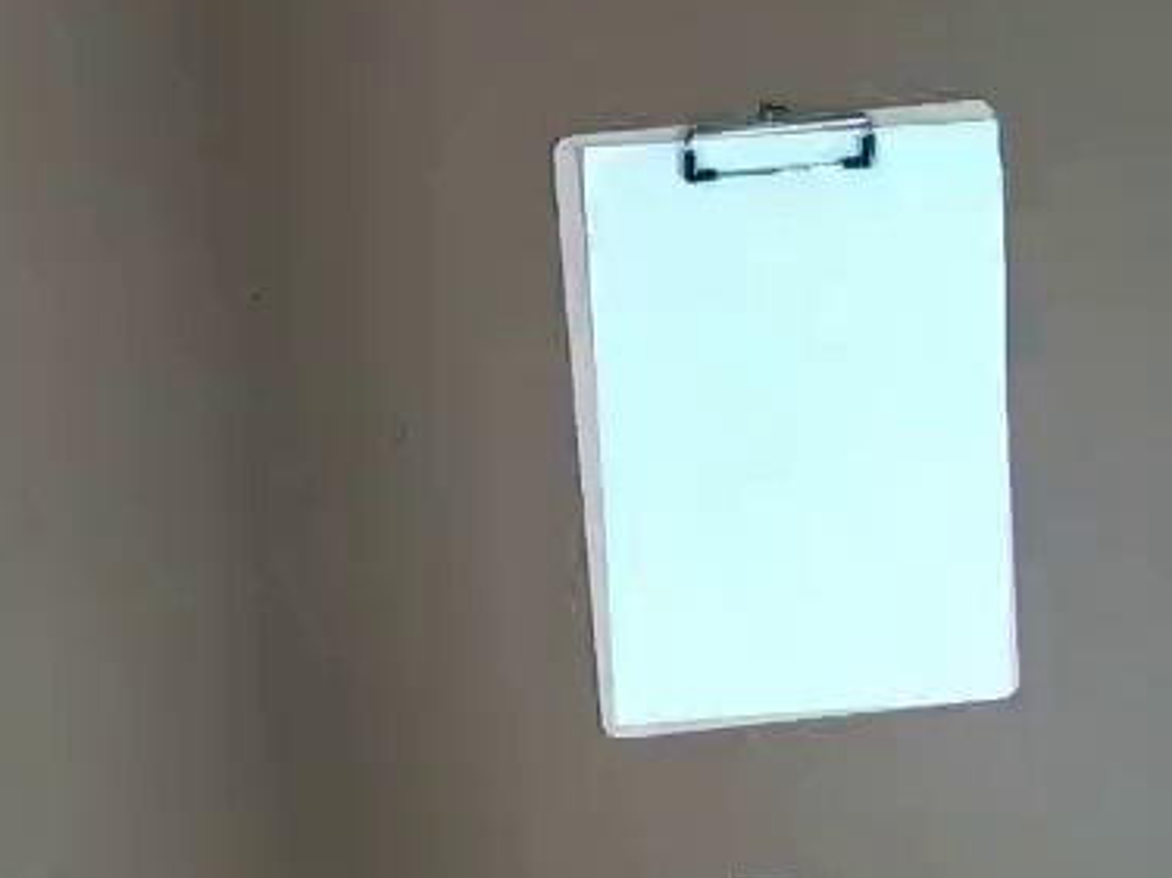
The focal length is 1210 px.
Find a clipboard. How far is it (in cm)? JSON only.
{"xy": [782, 276], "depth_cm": 60.2}
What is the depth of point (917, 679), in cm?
62.8
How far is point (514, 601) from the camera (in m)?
0.622
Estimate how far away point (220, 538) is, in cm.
61.6
